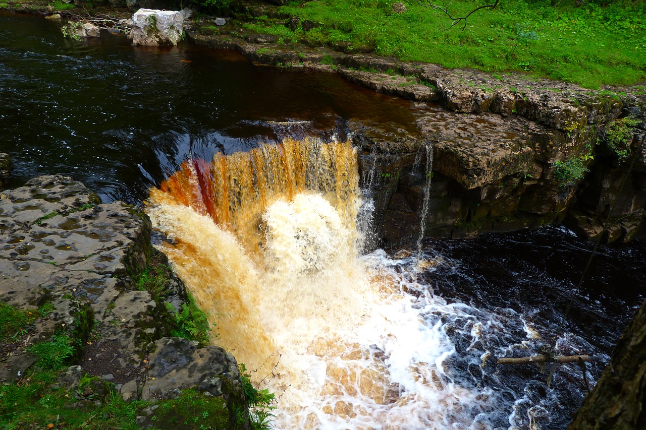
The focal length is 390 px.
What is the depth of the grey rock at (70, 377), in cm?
321.1
